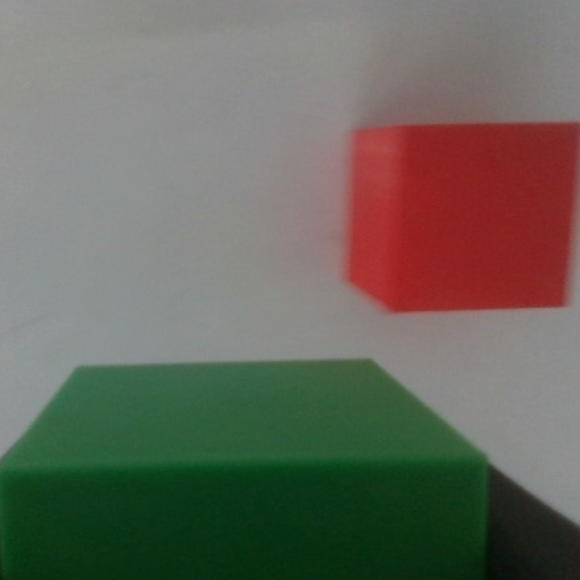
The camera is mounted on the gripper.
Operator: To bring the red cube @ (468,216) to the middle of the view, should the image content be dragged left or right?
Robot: left
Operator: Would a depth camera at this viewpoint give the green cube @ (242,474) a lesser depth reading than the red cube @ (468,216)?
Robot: yes
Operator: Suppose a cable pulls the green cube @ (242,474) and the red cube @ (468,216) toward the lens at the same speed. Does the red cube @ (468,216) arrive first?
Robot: no
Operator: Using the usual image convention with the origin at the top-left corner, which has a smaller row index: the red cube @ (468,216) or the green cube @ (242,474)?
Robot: the red cube
